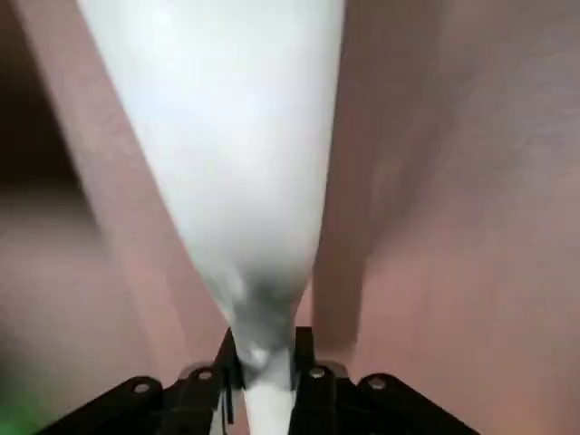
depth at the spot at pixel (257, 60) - 2.8in
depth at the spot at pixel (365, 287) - 7.7in
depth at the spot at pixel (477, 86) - 5.3in
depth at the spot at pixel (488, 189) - 6.2in
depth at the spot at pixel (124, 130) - 6.0in
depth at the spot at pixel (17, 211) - 7.0in
